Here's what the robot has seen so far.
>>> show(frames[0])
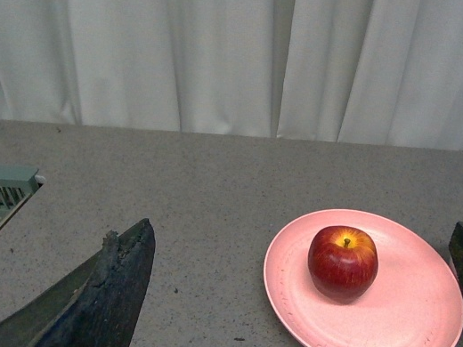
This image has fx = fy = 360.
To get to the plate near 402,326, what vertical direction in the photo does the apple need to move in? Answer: down
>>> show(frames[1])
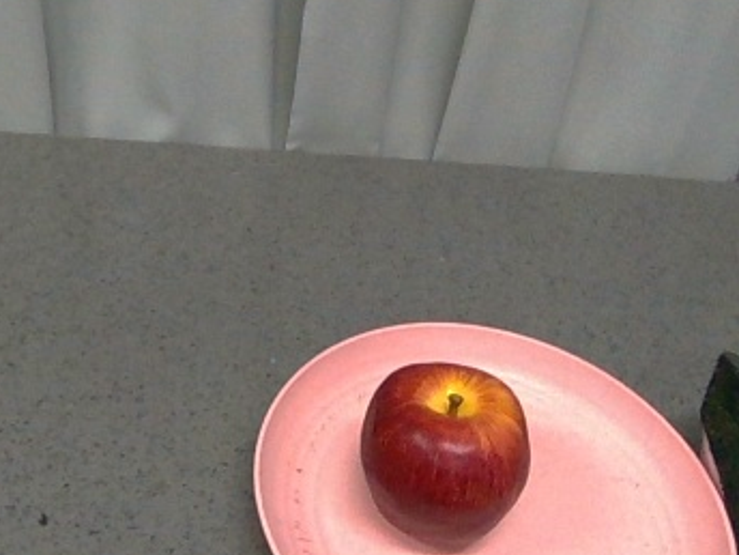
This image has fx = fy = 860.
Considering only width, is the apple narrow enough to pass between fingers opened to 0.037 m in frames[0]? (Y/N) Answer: N
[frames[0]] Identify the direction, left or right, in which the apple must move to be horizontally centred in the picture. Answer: left
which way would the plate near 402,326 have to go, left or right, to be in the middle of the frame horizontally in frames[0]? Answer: left
